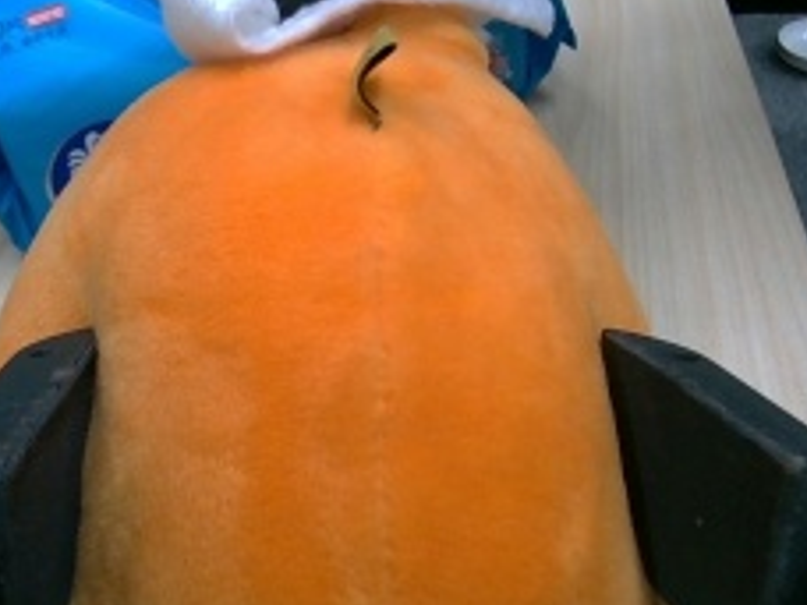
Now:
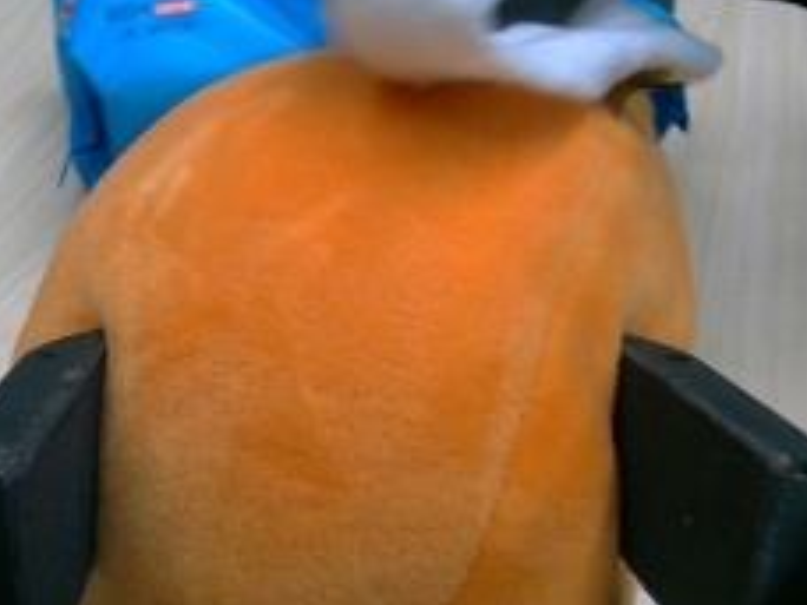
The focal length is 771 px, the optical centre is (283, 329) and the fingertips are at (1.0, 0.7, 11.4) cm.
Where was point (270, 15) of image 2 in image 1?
[143, 6]
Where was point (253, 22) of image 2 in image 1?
[126, 16]
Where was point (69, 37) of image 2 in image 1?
out of view
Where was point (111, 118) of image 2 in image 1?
[5, 137]
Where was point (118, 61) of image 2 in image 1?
[0, 79]
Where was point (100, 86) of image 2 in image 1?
out of view
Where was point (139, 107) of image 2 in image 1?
[31, 121]
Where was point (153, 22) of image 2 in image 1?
[27, 34]
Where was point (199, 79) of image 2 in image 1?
[83, 81]
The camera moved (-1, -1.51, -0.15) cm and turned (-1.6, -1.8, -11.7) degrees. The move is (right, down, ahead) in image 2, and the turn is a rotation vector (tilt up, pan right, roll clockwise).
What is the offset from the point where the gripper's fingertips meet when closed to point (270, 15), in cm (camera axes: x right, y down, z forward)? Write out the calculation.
In image 1: (143, 6)
Lens distortion: small
With the camera's turn undone = (143, 6) rotated by (1.6, 1.8, 11.7) degrees = (237, -38)
Shift in y = -38 − 15 = -53 px
Pixels from centre = -38 − 329 = -367 px
Depth = (focal length × move down − pixels from centre × move ahead) / shift = (771 × (-1.51) − (-367) × (-0.15)) / (-53) = (-1164.21 − 55.05) / (-53) = -1219.26 / (-53) = 23.0 cm
Right of the camera = (x − centre x) × depth / focal length = (270 − 283) × 23.0 / 771 = -0.4 cm
Down from the camera = (y − centre y) × depth / focal length = (15 − 329) × 23.0 / 771 = -9.4 cm
Offset = (right, down, depth) − fingertips = (-0.4, -9.4, 23.0) − (1.0, 0.7, 11.4) = (-1.4, -10.1, 11.6) cm
Between the fingers? no
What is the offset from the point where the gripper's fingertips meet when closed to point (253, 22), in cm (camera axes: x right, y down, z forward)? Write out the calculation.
In image 1: (126, 16)
Lens distortion: small
With the camera's turn undone = (126, 16) rotated by (1.6, 1.8, 11.7) degrees = (218, -31)
Shift in y = -31 − 22 = -53 px
Pixels from centre = -31 − 329 = -360 px
Depth = (focal length × move down − pixels from centre × move ahead) / shift = (771 × (-1.51) − (-360) × (-0.15)) / (-53) = (-1164.21 − 54) / (-53) = -1218.21 / (-53) = 23.0 cm
Right of the camera = (x − centre x) × depth / focal length = (253 − 283) × 23.0 / 771 = -0.9 cm
Down from the camera = (y − centre y) × depth / focal length = (22 − 329) × 23.0 / 771 = -9.2 cm
Offset = (right, down, depth) − fingertips = (-0.9, -9.2, 23.0) − (1.0, 0.7, 11.4) = (-1.9, -9.9, 11.6) cm
Between the fingers? no
